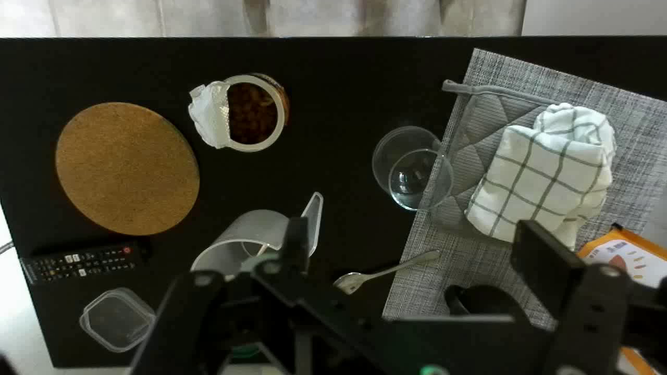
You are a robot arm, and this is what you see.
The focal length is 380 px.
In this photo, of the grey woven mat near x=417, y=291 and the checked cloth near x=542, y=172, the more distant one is the grey woven mat.
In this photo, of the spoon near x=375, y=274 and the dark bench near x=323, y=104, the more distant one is the spoon.
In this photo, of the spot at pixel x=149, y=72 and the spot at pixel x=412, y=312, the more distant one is the spot at pixel x=412, y=312.
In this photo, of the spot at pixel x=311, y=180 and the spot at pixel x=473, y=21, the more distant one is the spot at pixel x=473, y=21.
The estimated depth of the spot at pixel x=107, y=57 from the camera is 47cm.
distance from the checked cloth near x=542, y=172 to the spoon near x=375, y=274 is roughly 26cm
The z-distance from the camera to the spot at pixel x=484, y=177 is 51cm.
